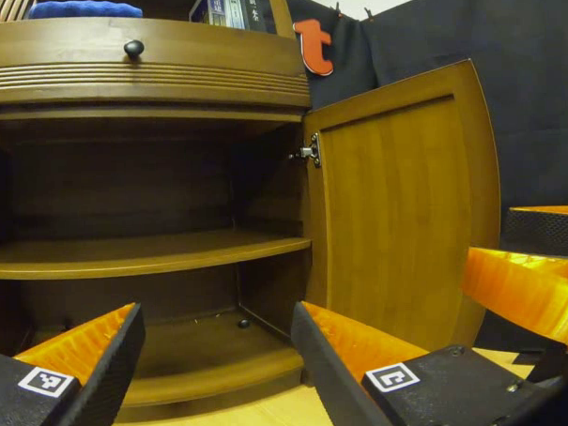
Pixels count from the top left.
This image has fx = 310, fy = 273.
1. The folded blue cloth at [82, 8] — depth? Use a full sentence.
The z-distance from the camera to the folded blue cloth at [82, 8] is 24.8 cm.
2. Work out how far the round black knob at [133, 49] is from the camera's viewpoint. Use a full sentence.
Along the camera's viewing axis, the round black knob at [133, 49] is 26.9 cm out.
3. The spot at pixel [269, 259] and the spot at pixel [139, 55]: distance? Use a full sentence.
A string stretched from the spot at pixel [269, 259] to the spot at pixel [139, 55] would measure 46.5 cm.
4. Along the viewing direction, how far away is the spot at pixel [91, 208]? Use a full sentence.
The range from the camera to the spot at pixel [91, 208] is 53.5 cm.
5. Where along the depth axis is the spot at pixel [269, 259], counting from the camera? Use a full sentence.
The spot at pixel [269, 259] lies at roughly 59.0 cm from the camera.
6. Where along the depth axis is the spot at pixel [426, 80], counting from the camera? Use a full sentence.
The spot at pixel [426, 80] appears at a camera distance of 26.4 cm.
